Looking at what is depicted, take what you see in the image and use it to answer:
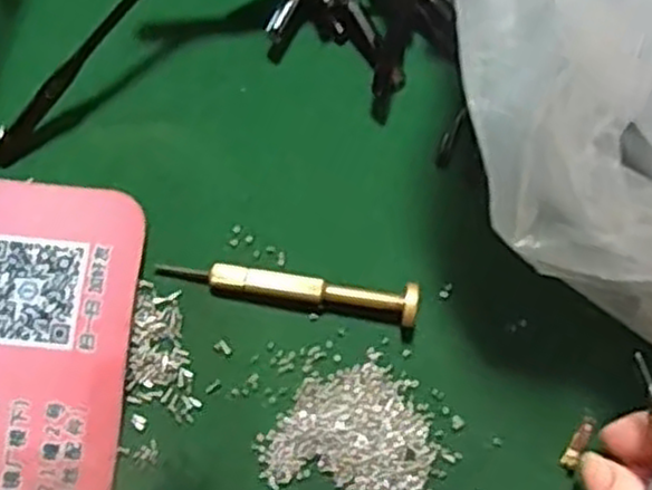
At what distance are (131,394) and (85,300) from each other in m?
0.04

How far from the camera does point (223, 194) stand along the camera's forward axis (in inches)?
12.17

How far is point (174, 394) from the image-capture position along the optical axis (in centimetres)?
29.6

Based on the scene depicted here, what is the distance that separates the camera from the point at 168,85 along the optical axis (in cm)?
31.5

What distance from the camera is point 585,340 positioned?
30.8cm

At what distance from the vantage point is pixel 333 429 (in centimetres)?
29.6

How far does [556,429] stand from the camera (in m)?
0.30

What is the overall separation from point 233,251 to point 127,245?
0.128ft

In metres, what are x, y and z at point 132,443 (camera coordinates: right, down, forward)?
(-0.069, 0.070, 0.292)

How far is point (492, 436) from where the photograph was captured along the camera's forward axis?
303mm

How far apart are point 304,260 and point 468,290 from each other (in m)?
0.06

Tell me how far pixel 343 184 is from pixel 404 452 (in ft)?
0.33

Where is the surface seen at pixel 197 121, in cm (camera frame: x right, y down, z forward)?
(-5.0, -4.8, 31.4)

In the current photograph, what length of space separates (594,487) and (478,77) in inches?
5.45

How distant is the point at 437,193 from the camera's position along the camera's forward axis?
1.036 feet

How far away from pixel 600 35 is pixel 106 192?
18.1 centimetres

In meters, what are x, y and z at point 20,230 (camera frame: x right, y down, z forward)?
(-0.112, -0.005, 0.298)

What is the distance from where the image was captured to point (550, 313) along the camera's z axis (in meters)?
0.31
